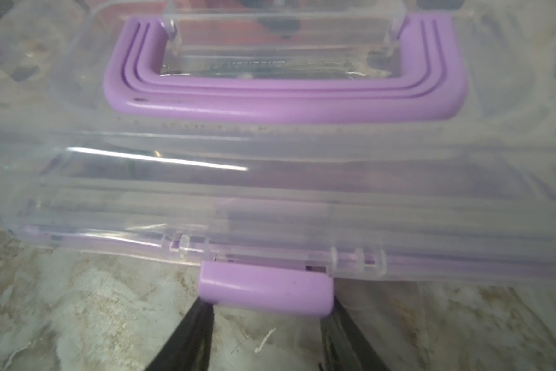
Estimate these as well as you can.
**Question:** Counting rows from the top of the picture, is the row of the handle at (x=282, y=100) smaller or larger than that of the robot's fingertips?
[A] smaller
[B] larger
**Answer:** A

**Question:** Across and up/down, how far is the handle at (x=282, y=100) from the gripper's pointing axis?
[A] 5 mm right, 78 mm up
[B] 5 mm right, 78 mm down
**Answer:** A

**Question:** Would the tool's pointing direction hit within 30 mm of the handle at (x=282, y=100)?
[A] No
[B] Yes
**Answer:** A

